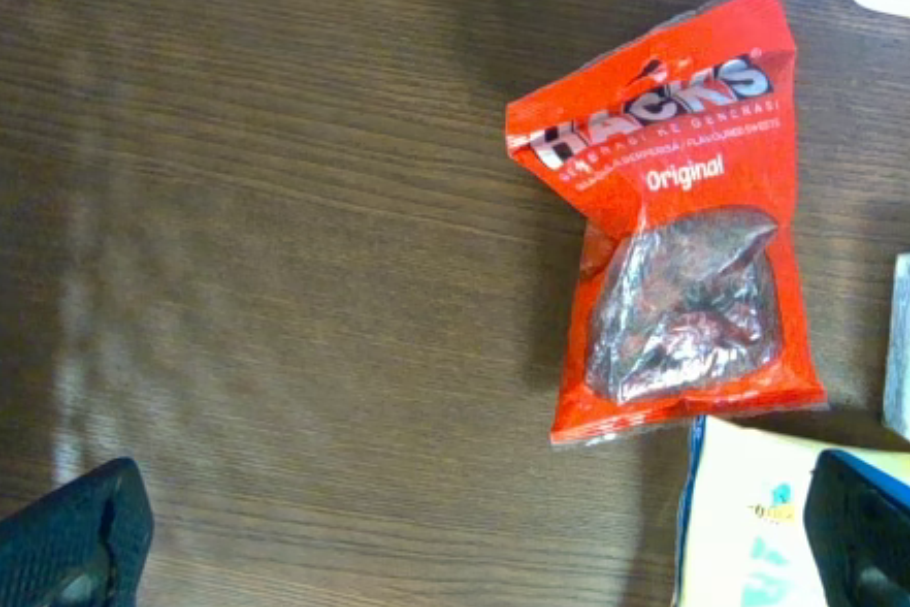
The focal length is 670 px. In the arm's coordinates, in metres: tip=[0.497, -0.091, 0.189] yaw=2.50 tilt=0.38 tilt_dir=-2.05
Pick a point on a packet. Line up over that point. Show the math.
Packet: pixel (657, 137)
Going straight down, the gripper lands at: (508, 296)
Error right in the picture ≈ 0.051 m
Error up in the picture ≈ 0.063 m
Picture right, in the arm's axes = (cos(yaw), sin(yaw)) = (cos(2.50), sin(2.50)) = (-0.801, 0.598)
Picture up, in the arm's axes = (-sin(yaw), cos(yaw)) = (-0.598, -0.801)
Move = error right × picture right + error up × picture up = 0.051 × (-0.801, 0.598) + 0.063 × (-0.598, -0.801) = (-0.079, -0.020) m
Goal = tip + move = (0.497, -0.091) + (-0.079, -0.020) = (0.418, -0.111) m
Length of the move = √((-0.079)² + (-0.020)²) = 0.081 m
Lined up before moving (within 0.02 m)? 0.081 ≥ 0.02, so no
